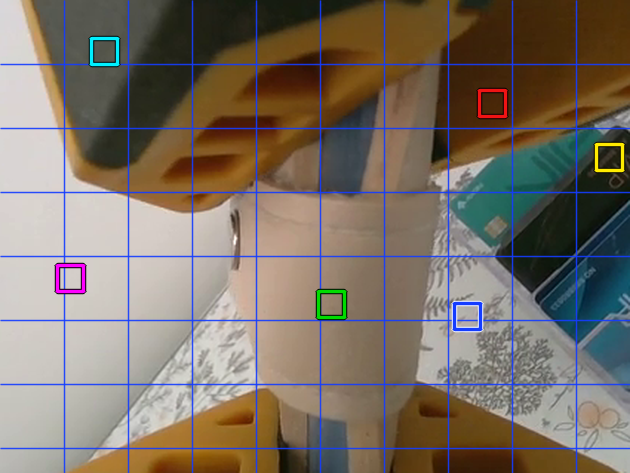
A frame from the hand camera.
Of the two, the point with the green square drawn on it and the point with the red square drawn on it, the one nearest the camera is the point with the green square drawn on it.
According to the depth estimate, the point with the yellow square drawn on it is 28.8 cm from the camera.
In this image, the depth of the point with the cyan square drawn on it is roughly 4.8 cm.
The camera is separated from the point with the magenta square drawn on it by 58.8 cm.
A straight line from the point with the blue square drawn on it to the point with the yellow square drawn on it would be 13.4 cm long.
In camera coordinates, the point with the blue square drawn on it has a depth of 37.2 cm.
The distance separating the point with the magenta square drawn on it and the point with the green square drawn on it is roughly 58.3 cm.
